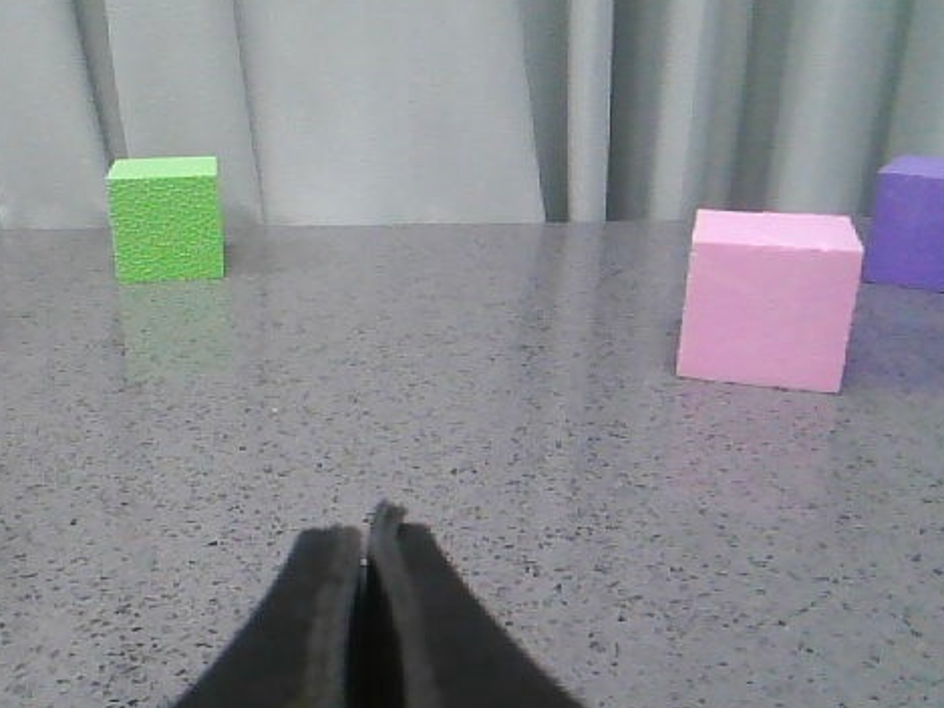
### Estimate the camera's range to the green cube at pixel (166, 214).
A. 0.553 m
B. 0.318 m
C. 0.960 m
A. 0.553 m

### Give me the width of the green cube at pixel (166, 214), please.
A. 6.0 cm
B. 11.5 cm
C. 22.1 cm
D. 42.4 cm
A. 6.0 cm

